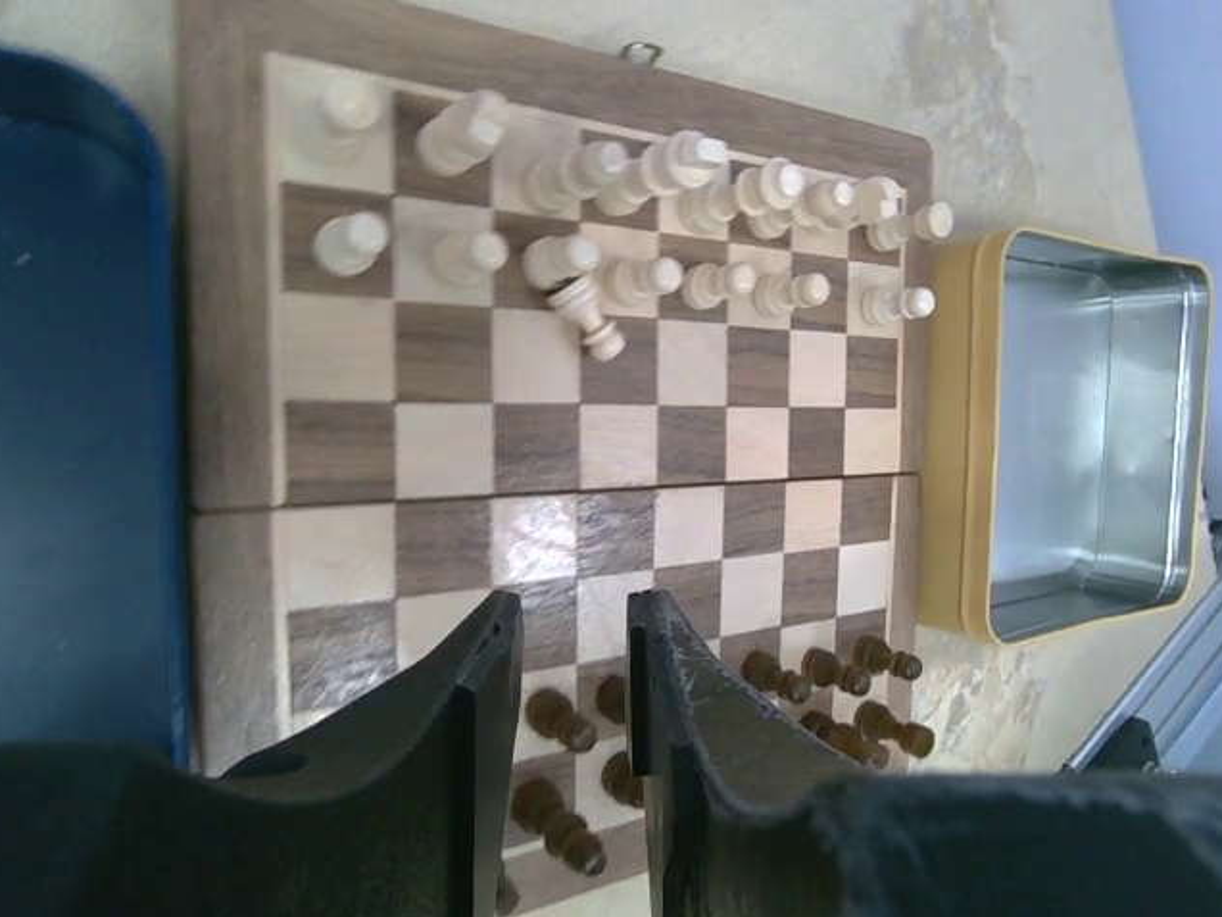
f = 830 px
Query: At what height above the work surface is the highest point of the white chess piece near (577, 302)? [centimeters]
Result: 4.3 centimeters.
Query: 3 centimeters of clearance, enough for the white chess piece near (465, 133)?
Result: Yes.
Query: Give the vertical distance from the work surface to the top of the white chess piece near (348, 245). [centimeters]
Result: 5.4 centimeters.
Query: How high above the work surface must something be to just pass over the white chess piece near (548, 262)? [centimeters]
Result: 5.5 centimeters.
